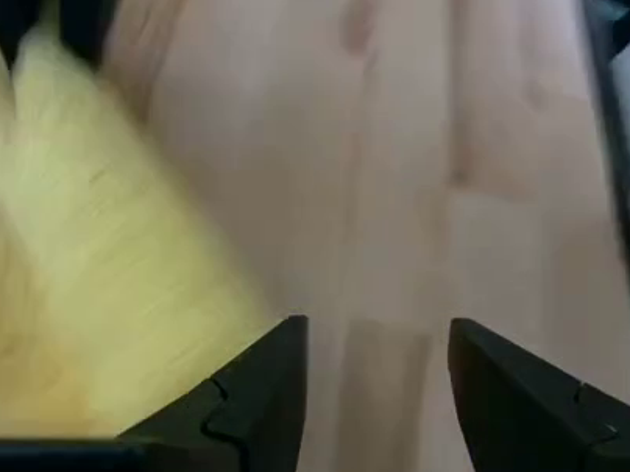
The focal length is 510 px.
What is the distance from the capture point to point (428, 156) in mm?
213

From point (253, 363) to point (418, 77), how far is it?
0.624ft

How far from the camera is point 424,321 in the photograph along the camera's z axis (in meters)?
0.176

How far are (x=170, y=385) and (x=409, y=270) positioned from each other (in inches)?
3.76

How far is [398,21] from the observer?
24.9cm

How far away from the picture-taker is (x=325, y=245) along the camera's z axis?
7.01 inches

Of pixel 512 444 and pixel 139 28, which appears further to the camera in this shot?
pixel 139 28

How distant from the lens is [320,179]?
0.190 m

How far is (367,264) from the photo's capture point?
0.180m

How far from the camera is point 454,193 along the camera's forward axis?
208 millimetres

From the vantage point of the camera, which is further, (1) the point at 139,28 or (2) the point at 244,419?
(1) the point at 139,28

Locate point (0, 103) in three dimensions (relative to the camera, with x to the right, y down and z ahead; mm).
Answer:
(-95, -40, 159)

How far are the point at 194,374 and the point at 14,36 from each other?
12.1 cm

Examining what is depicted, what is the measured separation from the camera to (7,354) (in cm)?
13.2

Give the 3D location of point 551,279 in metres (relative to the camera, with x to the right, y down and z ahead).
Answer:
(0.097, 0.018, 0.202)

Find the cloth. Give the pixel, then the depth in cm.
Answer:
[42, 251], 13.9 cm

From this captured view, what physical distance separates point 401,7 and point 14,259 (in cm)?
20.8

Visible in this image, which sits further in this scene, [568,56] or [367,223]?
[568,56]
